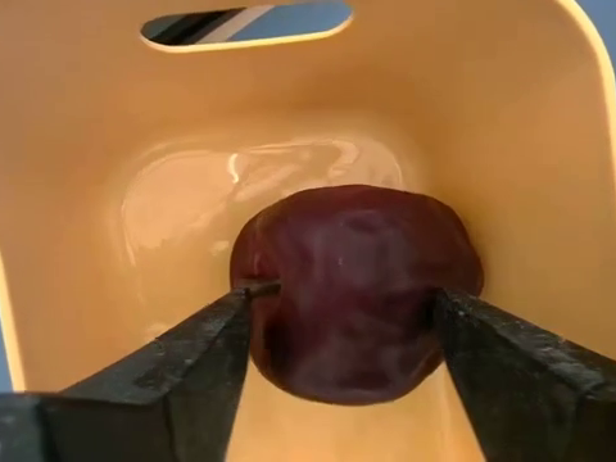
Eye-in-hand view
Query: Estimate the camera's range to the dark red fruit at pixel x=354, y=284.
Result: about 104 mm
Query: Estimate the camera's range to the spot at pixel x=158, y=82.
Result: about 110 mm
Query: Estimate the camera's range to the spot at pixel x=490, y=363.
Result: about 80 mm
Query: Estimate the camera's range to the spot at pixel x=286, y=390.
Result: about 111 mm
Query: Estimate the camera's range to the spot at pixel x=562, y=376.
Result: about 61 mm
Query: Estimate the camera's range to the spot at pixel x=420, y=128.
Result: about 139 mm
